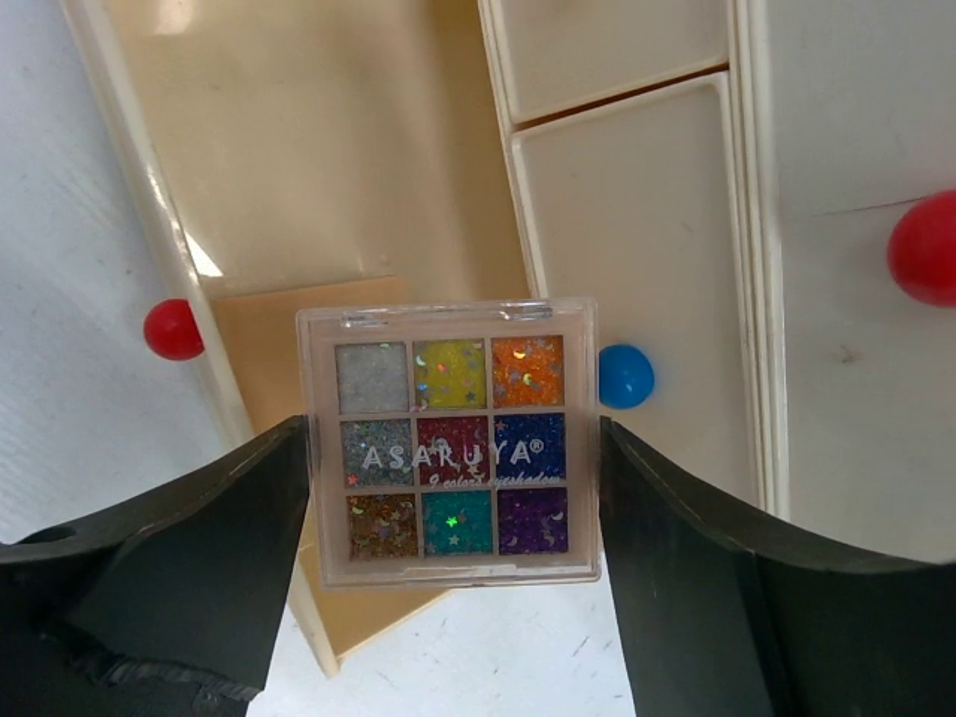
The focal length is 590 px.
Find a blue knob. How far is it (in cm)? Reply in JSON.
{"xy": [626, 375], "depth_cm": 16.6}
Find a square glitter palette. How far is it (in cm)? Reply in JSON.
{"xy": [450, 442], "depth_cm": 14.0}
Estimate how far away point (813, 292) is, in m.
0.12
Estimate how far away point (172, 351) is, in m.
0.18
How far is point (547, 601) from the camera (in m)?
0.34
